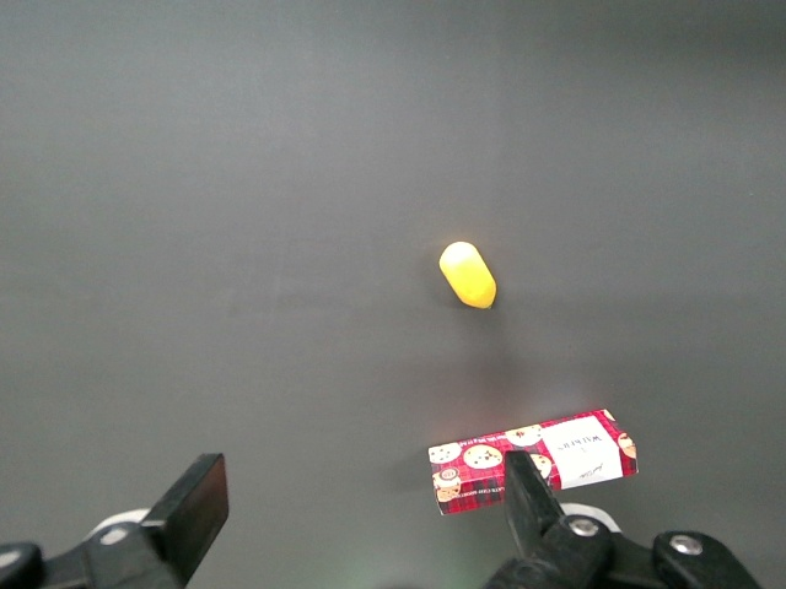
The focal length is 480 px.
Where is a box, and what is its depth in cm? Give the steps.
Position in the image: (577, 450)
Edges: (434, 481), (630, 439)
Apparent size = sqrt((630 - 434)^2 + (481 - 439)^2) = 200 px
Actual size: about 25.3 cm
Distance from the camera = focal length * actual size / apparent size = 480 * 25.3 / 200 = 60.7 cm
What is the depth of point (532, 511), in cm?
11.0
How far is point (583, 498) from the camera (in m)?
0.685
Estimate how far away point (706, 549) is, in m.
0.089
